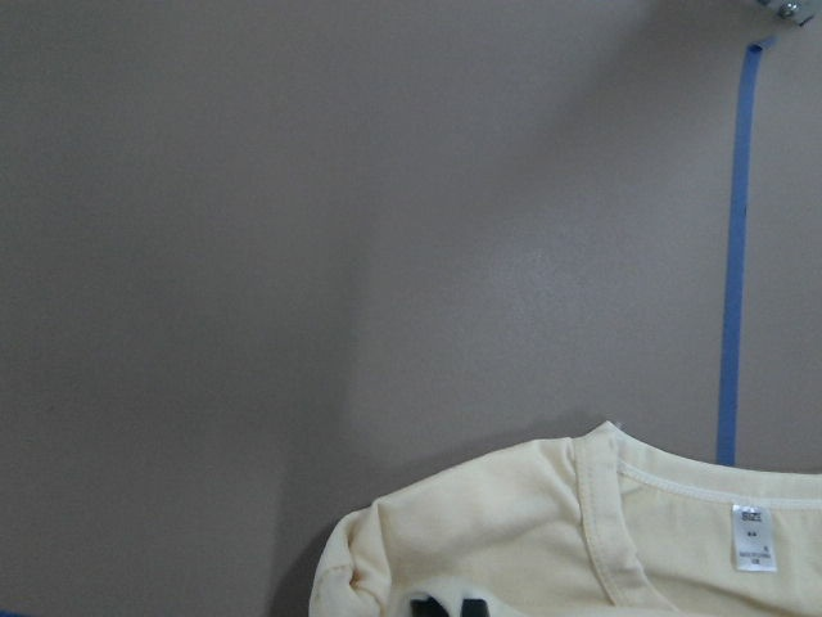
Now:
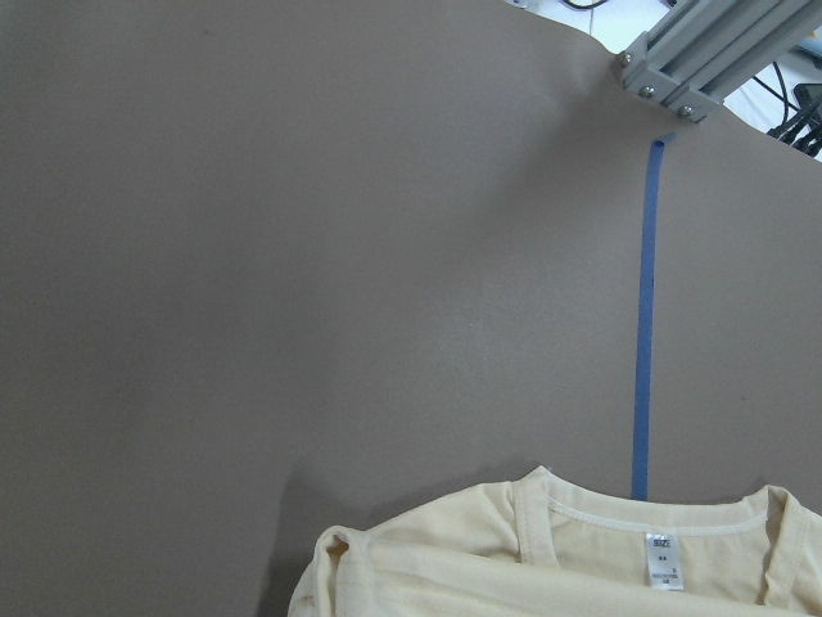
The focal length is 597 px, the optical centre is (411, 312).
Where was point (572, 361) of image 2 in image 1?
[647, 301]
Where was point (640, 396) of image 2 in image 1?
[728, 344]
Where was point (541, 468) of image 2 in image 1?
[608, 424]
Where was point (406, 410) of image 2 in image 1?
[449, 352]
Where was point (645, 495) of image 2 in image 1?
[732, 459]
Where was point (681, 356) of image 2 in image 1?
[778, 299]
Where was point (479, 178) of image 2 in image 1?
[539, 83]
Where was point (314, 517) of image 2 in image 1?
[338, 471]
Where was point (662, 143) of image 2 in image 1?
[759, 48]
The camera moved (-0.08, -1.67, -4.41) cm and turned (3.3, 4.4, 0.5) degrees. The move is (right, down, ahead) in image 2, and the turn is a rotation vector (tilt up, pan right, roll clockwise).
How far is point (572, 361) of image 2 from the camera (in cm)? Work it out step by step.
Same point in image 1: (647, 301)
Lens distortion: small
Corrected for the turn = (647, 301) rotated by (-3.3, -4.4, -0.5) degrees = (596, 333)
Parallax in y = 333 - 361 = -28 px
Pixels from centre = 333 - 312 = 21 px
Depth = (focal length * move down - pixels from centre * move ahead) / parallax = (597 * (-1.67) - 21 * (-4.41)) / (-28) = (-996.99 - (-92.61)) / (-28) = -904.38 / (-28) = 32.3 cm
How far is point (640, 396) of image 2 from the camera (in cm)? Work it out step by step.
Same point in image 1: (728, 344)
Lens distortion: small
Corrected for the turn = (728, 344) rotated by (-3.3, -4.4, -0.5) degrees = (673, 374)
Parallax in x = 673 - 640 = 33 px
Pixels from centre = 673 - 411 = 262 px
Depth = (focal length * move right - pixels from centre * move ahead) / parallax = (597 * (-0.08) - 262 * (-4.41)) / 33 = (-47.76 - (-1155.42)) / 33 = 1107.66 / 33 = 33.6 cm
